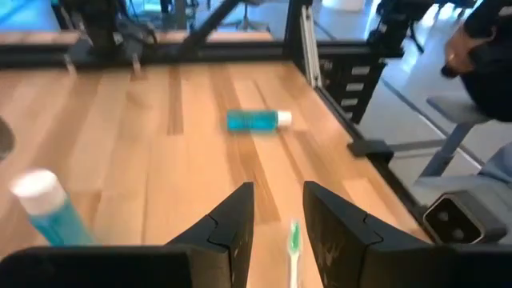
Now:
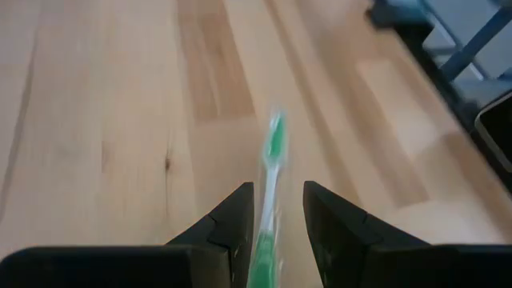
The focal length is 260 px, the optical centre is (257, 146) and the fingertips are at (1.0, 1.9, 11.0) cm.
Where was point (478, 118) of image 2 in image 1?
[424, 216]
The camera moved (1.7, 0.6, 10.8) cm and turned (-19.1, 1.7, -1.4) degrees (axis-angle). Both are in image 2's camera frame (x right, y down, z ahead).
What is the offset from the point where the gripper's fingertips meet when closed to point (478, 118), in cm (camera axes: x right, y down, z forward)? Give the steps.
In image 1: (424, 216)
Lens distortion: small
With the camera's turn undone = (424, 216) rotated by (19.1, -1.7, 1.4) degrees = (407, 131)
Parallax in x = 407 - 478 = -71 px
Pixels from centre = 407 - 257 = 150 px
Depth = (focal length · move right - pixels from centre · move ahead) / parallax = (260 · 1.7 - 150 · 10.8) / (-71) = (442 - 1620) / (-71) = -1178 / (-71) = 16.6 cm
Right of the camera ≈ 14.3 cm
Down from the camera ≈ -1.8 cm
Offset = (right, down, depth) - fingertips = (14.3, -1.8, 16.6) - (1.0, 1.9, 11.0) = (13.3, -3.7, 5.6) cm
Would closing now pinch that exact spot? no
